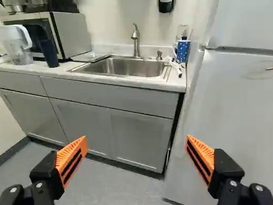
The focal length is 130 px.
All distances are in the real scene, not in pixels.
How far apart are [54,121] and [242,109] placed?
3.759 feet

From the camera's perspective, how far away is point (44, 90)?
32.92 inches

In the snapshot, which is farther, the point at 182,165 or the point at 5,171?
the point at 5,171

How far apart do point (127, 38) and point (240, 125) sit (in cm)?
101.9

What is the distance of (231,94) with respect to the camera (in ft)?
1.330

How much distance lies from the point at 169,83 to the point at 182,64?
349 mm

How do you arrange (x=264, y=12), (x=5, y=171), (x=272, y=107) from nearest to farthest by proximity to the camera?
(x=264, y=12)
(x=272, y=107)
(x=5, y=171)

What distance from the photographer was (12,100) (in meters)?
0.998

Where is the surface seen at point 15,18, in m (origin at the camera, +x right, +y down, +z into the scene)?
(-0.826, -0.575, 0.856)

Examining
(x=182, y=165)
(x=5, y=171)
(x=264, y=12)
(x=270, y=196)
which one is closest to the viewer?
(x=270, y=196)

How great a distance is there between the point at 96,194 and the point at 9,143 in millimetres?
1009

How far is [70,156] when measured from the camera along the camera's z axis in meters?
0.133

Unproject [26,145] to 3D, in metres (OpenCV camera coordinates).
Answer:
(-1.111, 0.439, 1.209)

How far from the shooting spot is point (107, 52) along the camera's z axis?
3.845 ft

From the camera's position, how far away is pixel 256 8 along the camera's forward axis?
302 millimetres

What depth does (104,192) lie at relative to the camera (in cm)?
84.6

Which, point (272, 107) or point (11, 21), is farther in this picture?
point (11, 21)

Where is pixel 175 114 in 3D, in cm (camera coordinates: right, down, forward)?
(19.9, 6.2, 64.7)

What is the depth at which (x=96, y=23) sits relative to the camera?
1117mm

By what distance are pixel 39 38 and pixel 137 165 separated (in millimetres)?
1154

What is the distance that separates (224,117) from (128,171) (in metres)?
0.844

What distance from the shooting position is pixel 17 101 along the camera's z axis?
38.78 inches
